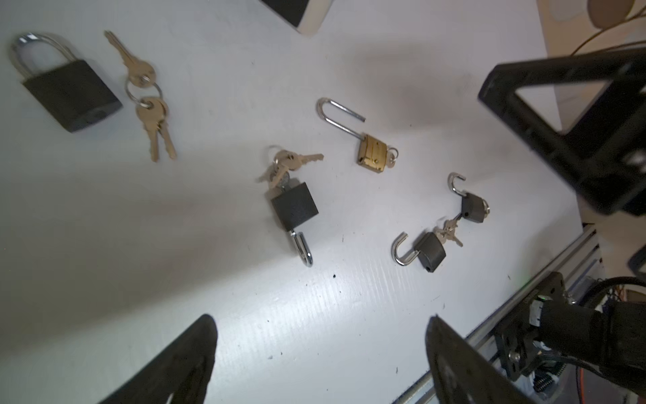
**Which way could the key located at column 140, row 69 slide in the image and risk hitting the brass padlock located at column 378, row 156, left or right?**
right

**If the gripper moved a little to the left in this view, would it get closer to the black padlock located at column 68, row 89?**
yes

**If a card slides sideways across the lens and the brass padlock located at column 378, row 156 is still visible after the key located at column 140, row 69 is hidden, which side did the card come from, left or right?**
left

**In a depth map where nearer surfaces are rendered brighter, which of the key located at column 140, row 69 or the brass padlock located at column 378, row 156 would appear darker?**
the brass padlock

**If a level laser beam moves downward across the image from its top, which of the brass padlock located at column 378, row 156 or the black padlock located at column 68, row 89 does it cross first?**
the black padlock

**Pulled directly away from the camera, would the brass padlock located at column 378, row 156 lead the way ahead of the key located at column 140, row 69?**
yes

